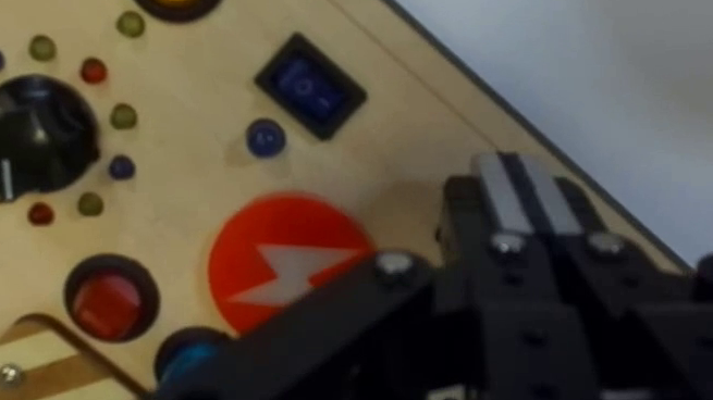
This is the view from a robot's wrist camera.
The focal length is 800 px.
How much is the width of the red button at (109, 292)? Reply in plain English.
That'd be about 1.6 centimeters.
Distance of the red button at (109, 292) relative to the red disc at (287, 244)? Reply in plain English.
I get 4.2 centimeters.
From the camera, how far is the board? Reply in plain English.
It's roughly 17.7 centimeters from the lens.
